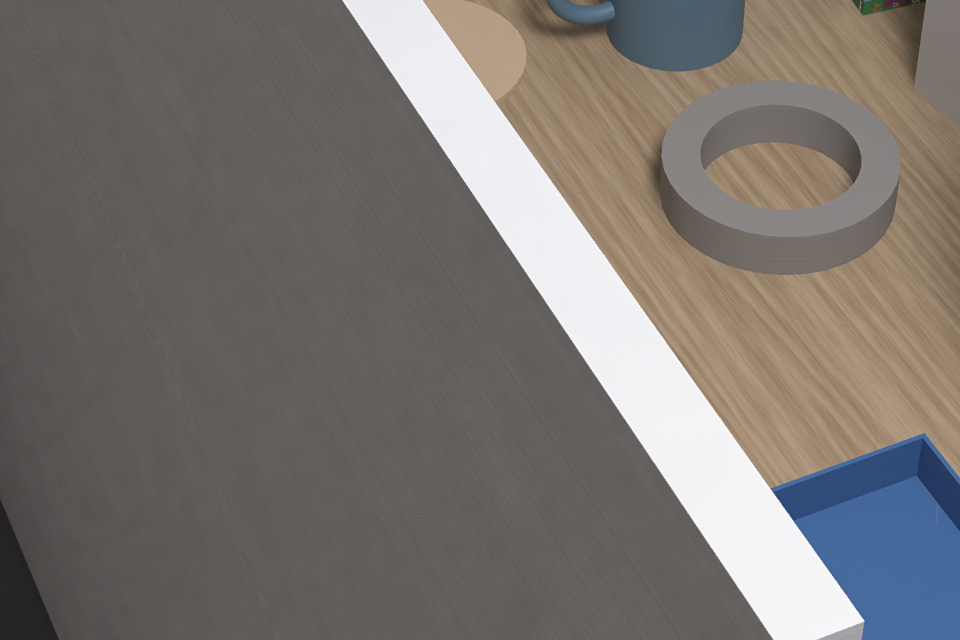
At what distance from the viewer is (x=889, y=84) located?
4.138 feet

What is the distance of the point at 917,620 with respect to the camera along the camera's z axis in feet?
3.331

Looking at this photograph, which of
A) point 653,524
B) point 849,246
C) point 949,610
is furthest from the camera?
point 849,246

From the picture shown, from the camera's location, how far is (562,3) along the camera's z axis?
49.43 inches

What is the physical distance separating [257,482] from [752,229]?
0.889ft

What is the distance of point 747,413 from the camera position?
1.102m

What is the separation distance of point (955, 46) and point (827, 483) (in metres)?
0.274

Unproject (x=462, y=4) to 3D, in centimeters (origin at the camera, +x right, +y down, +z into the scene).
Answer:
(-0.9, -16.4, 130.6)

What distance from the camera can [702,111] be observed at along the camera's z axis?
3.973 feet

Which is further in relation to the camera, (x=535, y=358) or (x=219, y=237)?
(x=219, y=237)

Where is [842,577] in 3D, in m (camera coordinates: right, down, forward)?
(0.149, 0.106, 1.032)

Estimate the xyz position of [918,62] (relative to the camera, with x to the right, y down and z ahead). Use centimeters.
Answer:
(21.8, -12.8, 124.6)

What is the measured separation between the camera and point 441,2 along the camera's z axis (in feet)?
4.289

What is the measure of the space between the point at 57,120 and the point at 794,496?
0.422 m

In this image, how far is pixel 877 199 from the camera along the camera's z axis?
1.165 metres

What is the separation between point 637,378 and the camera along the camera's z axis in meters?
0.590

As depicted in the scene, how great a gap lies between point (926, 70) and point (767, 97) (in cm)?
8.7

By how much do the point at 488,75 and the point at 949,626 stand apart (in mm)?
398

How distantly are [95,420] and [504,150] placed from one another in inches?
32.34

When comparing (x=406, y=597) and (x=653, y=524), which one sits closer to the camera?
(x=653, y=524)

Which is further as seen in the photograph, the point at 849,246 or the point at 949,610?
the point at 849,246

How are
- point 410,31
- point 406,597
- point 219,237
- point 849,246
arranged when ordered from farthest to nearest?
point 849,246, point 219,237, point 406,597, point 410,31

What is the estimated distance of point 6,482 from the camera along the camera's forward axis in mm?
2052
